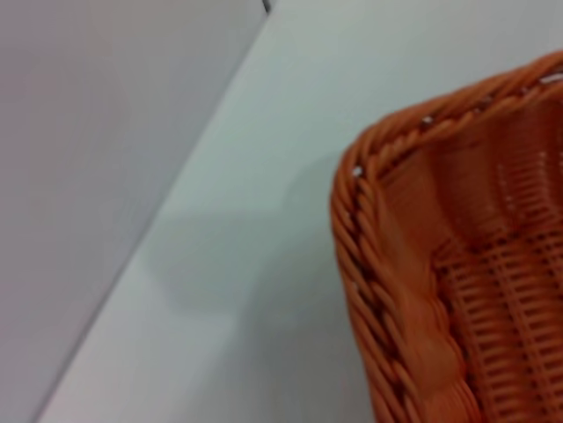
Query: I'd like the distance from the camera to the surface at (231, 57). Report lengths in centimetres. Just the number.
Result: 36.9
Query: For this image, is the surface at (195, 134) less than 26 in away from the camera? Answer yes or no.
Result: Yes.
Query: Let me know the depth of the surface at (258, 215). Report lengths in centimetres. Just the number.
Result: 32.1
